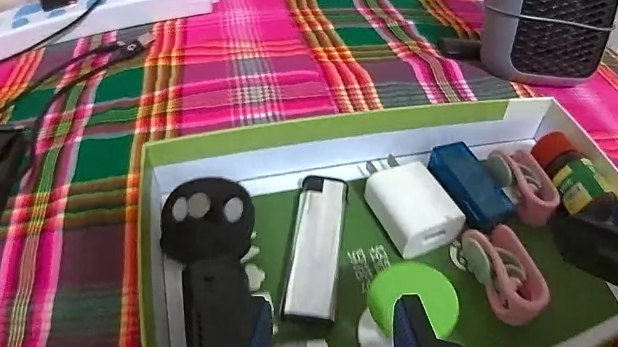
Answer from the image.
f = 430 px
Q1. If you crop this photo a little at a time from the top edge, which of the white power strip or the white charger gets cut off first?
A1. the white power strip

Q2. Tap the silver lighter on its left side, camera view. Does the silver lighter end up closer or farther, relative to the grey heater?
A2. closer

Q3. With x increasing to the right across the image, is the x-coordinate of the grey heater greater than that of the white power strip?
A3. yes

Q4. Shifting the silver lighter which way, right or left in the camera view, would widen the horizontal gap between it and the green disc?
A4. left

Q5. If the robot kept only the left half of the image, would the white power strip still be visible?
A5. yes

